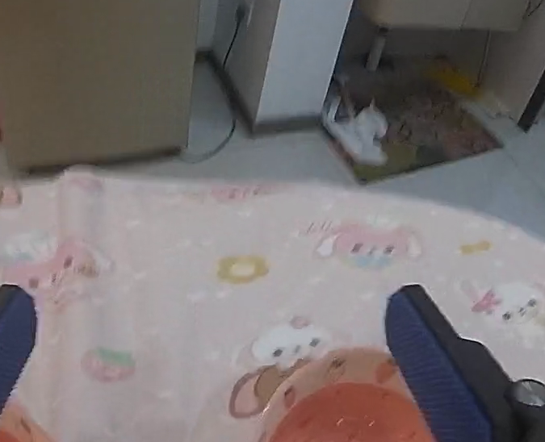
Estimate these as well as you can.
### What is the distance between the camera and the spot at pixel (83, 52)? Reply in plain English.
The camera's distance to the spot at pixel (83, 52) comes out to 3 ft.

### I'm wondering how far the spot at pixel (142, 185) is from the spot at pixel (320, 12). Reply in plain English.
From the spot at pixel (320, 12) to the spot at pixel (142, 185) it is 4 ft.

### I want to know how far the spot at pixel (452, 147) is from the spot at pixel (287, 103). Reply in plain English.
In the real scene, the spot at pixel (452, 147) and the spot at pixel (287, 103) are separated by 2 ft, point to point.

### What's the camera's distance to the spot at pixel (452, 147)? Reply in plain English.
The scene depth at the spot at pixel (452, 147) is 6 ft.

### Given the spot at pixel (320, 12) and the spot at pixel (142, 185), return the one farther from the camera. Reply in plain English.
Of the spot at pixel (320, 12) and the spot at pixel (142, 185), the one farther from the camera is the spot at pixel (320, 12).

